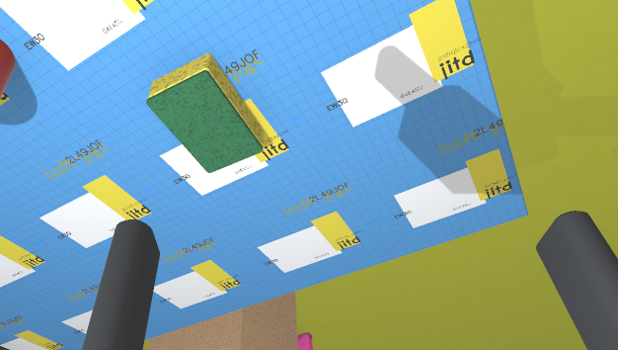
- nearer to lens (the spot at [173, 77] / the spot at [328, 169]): The spot at [173, 77]
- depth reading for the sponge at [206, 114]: 0.413 meters
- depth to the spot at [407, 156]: 0.517 meters
